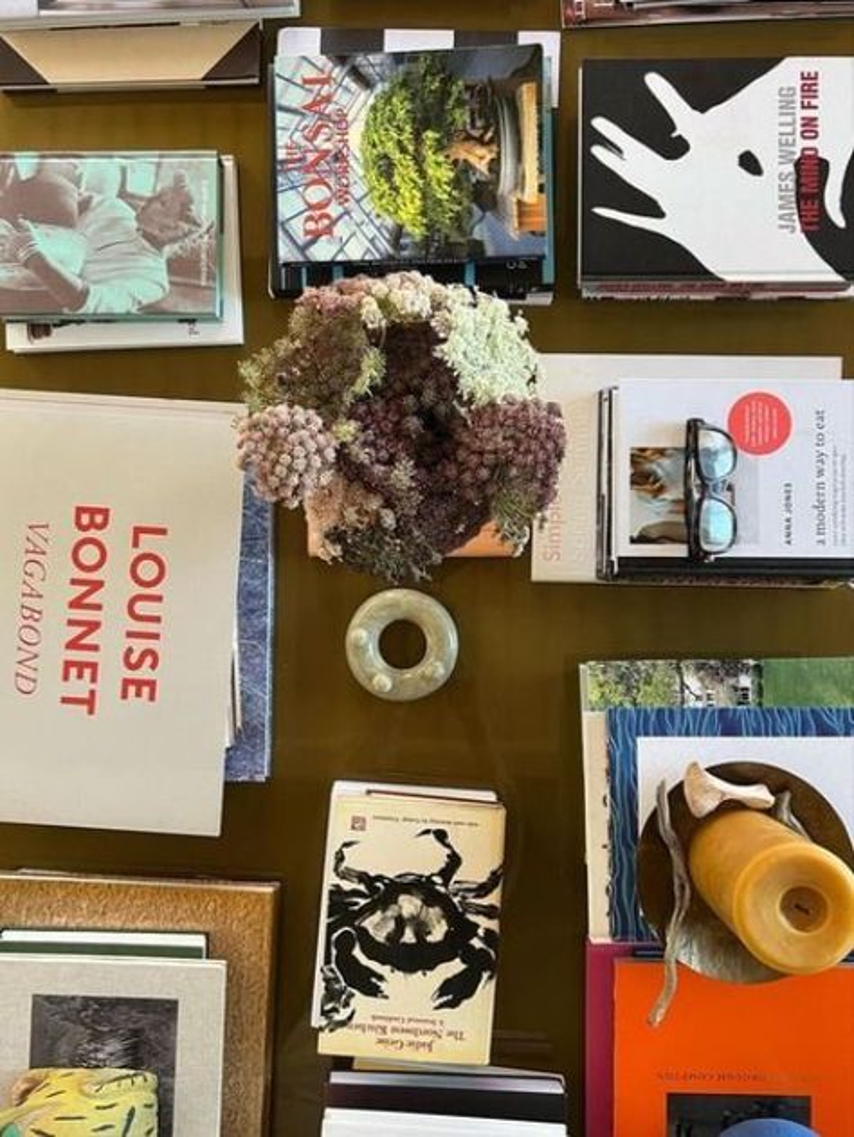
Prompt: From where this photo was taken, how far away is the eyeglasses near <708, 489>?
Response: 1.66 m

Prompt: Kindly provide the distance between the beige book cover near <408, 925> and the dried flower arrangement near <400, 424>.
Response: 0.53 m

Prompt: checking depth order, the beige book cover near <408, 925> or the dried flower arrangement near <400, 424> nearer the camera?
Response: The dried flower arrangement

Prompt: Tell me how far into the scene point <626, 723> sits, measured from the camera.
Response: 1.70 m

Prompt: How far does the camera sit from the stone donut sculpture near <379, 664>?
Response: 1.74 m

